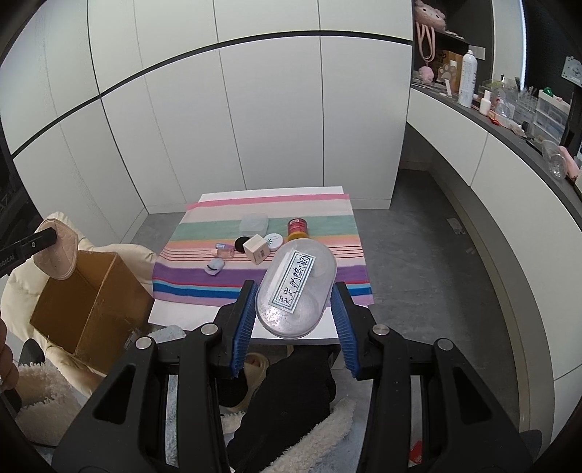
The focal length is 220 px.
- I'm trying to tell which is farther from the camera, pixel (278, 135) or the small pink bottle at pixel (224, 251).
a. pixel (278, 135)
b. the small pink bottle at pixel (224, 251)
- a
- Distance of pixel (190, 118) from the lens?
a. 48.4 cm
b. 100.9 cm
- b
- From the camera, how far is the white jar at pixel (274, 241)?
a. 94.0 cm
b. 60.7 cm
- b
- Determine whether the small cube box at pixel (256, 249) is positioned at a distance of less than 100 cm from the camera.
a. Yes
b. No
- a
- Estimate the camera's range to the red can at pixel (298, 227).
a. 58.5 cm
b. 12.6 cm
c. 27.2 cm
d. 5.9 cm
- a
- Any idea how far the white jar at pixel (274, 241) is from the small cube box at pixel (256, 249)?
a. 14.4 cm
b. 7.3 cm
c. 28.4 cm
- b
